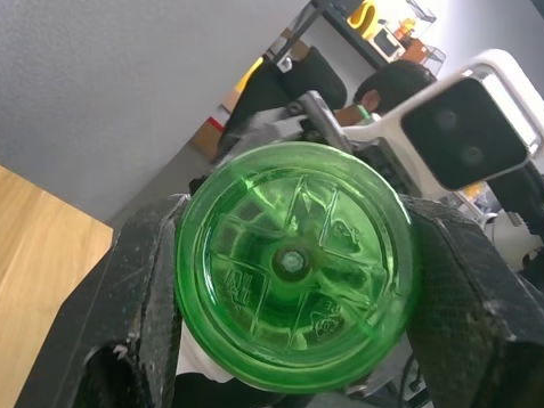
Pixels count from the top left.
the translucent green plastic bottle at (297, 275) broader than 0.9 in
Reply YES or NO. YES
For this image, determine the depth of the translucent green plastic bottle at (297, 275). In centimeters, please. 8.5 cm
